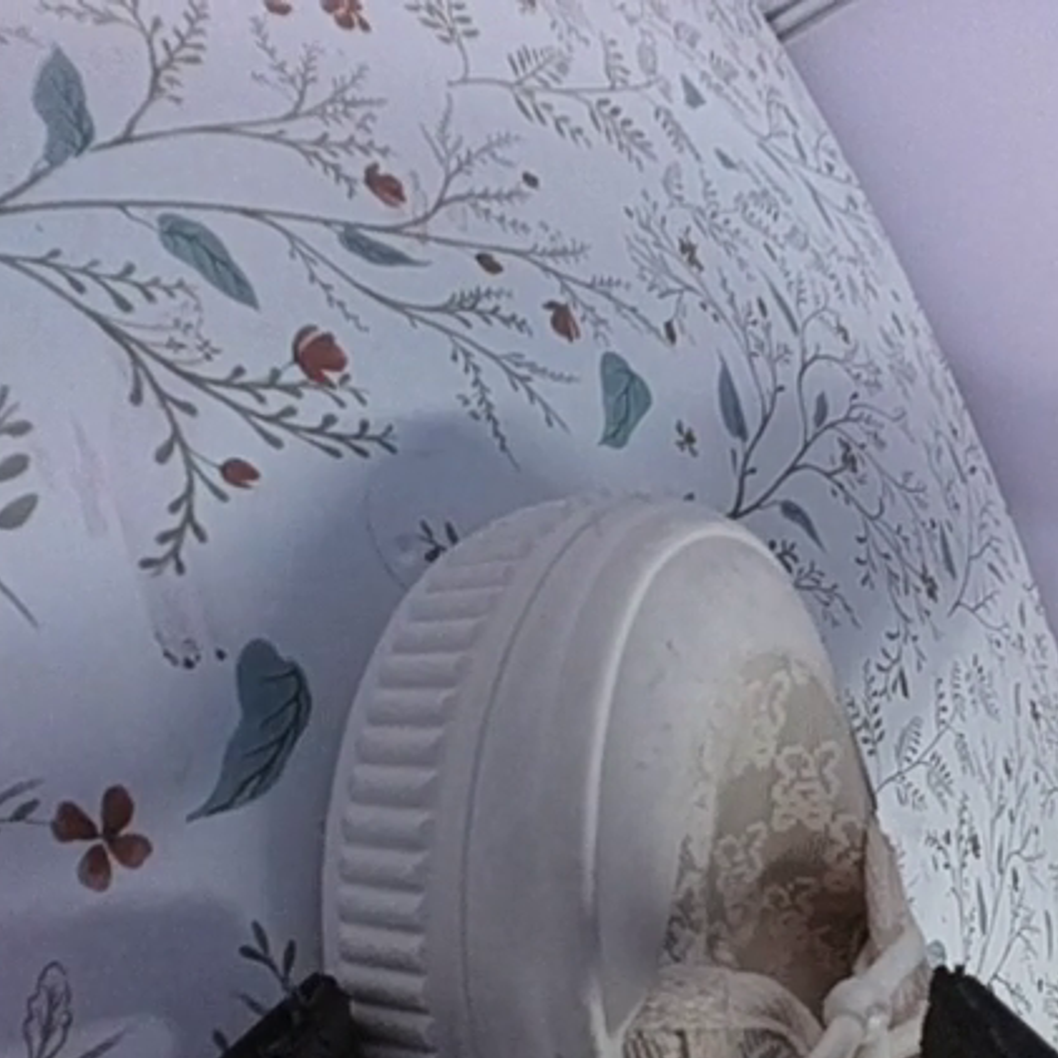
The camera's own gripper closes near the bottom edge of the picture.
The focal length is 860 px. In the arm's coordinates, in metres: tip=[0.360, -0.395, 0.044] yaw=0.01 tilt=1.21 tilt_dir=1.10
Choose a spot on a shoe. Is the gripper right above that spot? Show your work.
Shoe: pixel (571, 805)
Going straight down, the gripper lands at: (641, 1024)
Offset right in the picture ≈ -0.018 m
Offset up in the picture ≈ 0.023 m
Picture right, in the arm's axes = (cos(yaw), sin(yaw)) = (cos(0.01), sin(0.01)) = (1.000, 0.010)
Picture up, in the arm's axes = (-sin(yaw), cos(yaw)) = (-0.010, 1.000)
Move = offset right × picture right + offset up × picture up = -0.018 × (1.000, 0.010) + 0.023 × (-0.010, 1.000) = (-0.018, 0.023) m
Target = tip + move = (0.360, -0.395) + (-0.018, 0.023) = (0.342, -0.372) m
Length of the move = √((-0.018)² + 0.023²) = 0.029 m
Lined up (within 0.02 m)? 0.029 ≥ 0.02, so no
